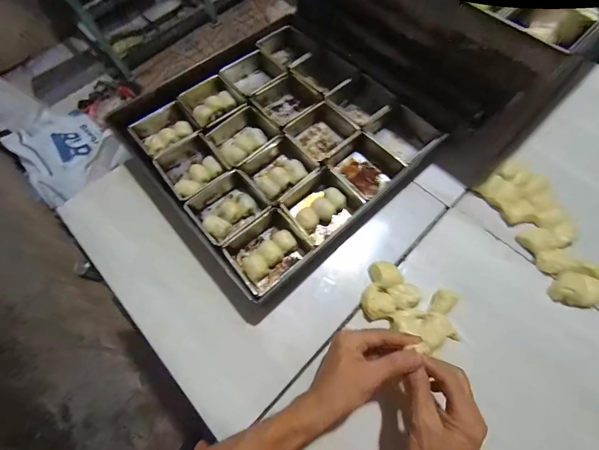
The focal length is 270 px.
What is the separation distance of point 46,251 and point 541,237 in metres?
1.673

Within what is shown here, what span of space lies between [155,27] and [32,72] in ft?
2.847

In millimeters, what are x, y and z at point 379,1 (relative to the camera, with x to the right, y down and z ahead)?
(134, -375, 456)

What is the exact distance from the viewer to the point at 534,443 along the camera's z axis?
426 mm

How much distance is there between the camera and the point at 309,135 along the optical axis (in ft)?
1.795

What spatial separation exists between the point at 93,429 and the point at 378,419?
68.0 centimetres

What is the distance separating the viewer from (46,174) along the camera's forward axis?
1141 mm

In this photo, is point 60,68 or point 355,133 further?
point 60,68

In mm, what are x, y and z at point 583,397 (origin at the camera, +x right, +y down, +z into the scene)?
(418, 253, 400)

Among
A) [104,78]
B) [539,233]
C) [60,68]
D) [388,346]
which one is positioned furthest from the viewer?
[60,68]

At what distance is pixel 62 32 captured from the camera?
6.193ft

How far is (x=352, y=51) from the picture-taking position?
0.520 meters

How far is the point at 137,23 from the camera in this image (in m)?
2.001

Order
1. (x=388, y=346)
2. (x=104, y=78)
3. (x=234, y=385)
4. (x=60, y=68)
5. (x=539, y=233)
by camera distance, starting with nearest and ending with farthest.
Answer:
(x=388, y=346) < (x=234, y=385) < (x=539, y=233) < (x=104, y=78) < (x=60, y=68)

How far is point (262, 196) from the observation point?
46.8 centimetres

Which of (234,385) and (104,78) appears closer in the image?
(234,385)

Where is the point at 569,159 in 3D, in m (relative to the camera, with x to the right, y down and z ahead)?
(0.529, -0.129, 0.533)

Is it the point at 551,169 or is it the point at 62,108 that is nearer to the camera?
the point at 551,169

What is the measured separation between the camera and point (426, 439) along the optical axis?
26.2 cm

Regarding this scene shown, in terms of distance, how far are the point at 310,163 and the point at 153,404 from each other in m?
0.879

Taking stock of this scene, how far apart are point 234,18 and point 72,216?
241.9 cm

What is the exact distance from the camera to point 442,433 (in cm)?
25.9

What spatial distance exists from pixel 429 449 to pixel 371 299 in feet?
0.569
